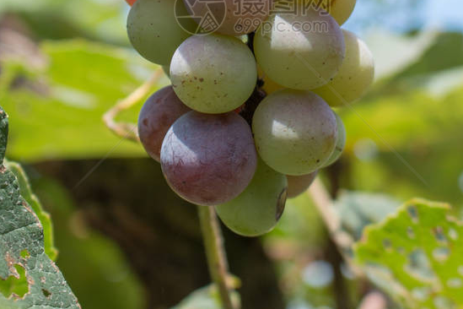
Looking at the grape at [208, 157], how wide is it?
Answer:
19 mm
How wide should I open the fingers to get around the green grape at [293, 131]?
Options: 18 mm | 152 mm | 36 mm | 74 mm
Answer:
18 mm
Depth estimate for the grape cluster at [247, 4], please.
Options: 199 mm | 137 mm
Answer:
199 mm
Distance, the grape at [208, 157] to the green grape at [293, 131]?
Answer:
18 mm
